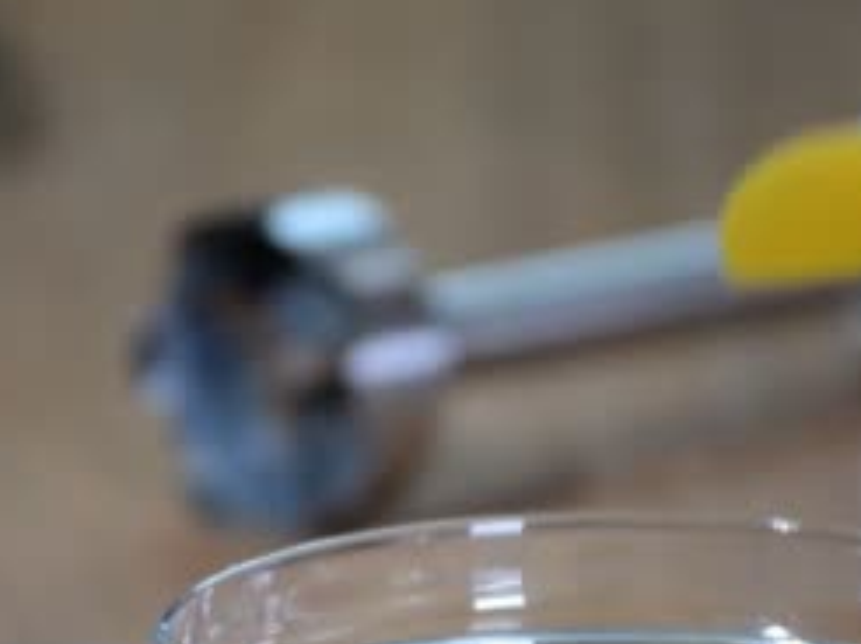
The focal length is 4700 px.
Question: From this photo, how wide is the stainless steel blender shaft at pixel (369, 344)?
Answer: Roughly 6.8 centimetres

